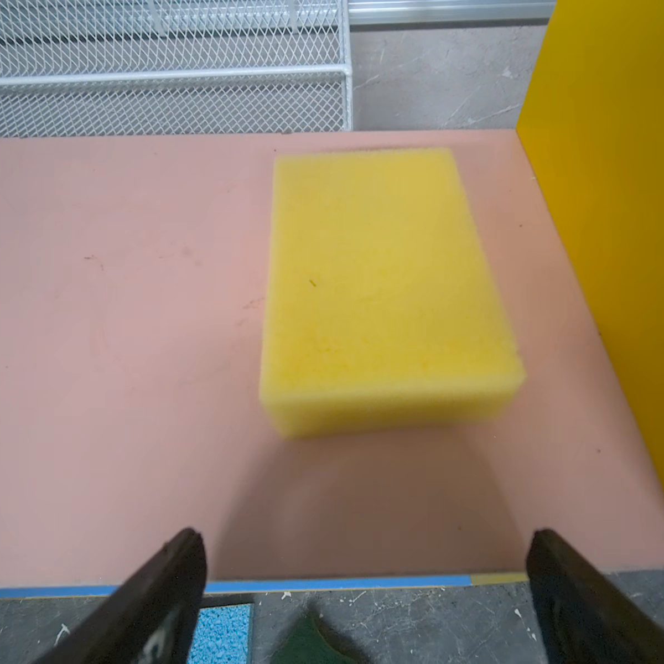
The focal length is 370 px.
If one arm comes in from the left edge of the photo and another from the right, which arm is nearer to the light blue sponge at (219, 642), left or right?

Left

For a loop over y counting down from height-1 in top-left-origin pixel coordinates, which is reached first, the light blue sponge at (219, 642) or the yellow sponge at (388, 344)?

The light blue sponge

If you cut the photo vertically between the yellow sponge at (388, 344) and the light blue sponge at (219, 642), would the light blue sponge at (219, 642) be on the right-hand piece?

No

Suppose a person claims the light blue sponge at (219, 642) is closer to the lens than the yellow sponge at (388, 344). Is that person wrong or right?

Wrong

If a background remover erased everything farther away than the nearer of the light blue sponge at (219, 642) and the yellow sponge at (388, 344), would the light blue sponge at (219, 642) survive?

No

